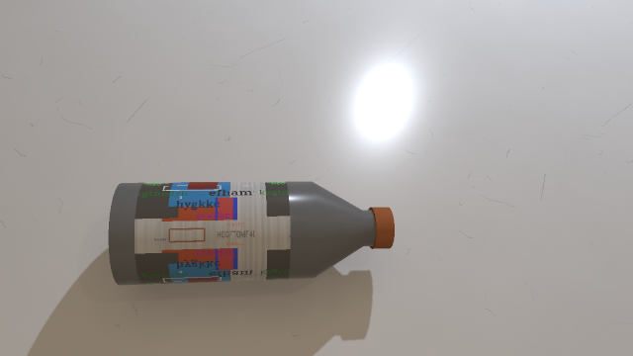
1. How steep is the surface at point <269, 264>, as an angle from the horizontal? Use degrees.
68
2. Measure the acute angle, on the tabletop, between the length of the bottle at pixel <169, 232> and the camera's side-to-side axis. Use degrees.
5
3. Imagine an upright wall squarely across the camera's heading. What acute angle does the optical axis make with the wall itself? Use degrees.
35
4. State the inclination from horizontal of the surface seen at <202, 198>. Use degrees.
12
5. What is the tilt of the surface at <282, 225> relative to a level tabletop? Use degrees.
23
